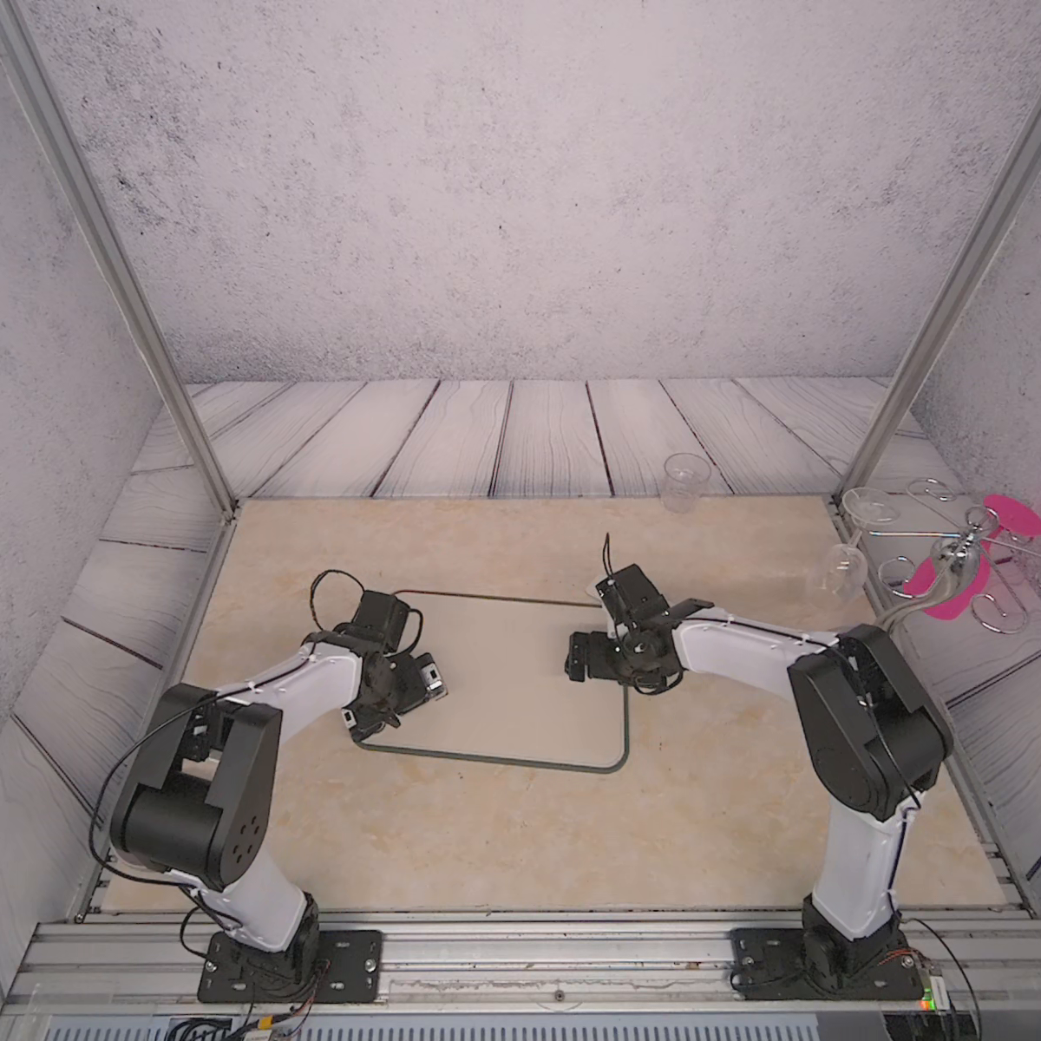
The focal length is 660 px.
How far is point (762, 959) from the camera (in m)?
0.742
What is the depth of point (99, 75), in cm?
76.2
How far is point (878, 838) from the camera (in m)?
0.548
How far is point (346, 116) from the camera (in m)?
0.803
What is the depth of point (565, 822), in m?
0.858
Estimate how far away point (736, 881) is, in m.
0.812
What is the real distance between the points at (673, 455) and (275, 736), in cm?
90.8
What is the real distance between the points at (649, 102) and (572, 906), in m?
0.982
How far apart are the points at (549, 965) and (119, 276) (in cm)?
105.8
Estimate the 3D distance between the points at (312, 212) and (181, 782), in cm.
74.4
